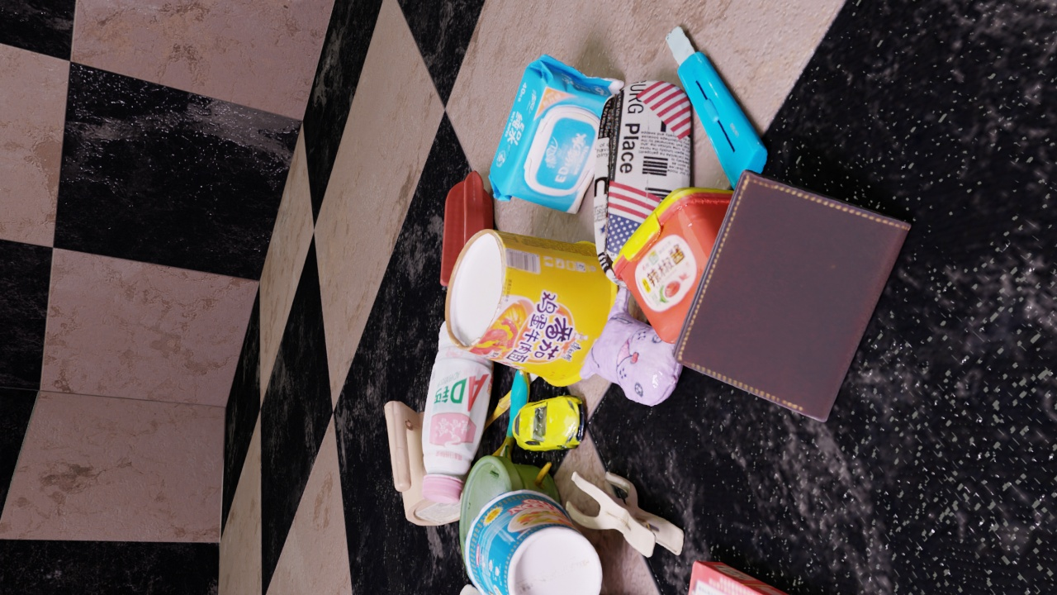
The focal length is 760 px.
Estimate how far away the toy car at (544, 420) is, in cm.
70.3
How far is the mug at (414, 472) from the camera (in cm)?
84.6
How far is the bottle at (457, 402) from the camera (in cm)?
80.9
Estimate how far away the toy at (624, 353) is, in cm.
58.6
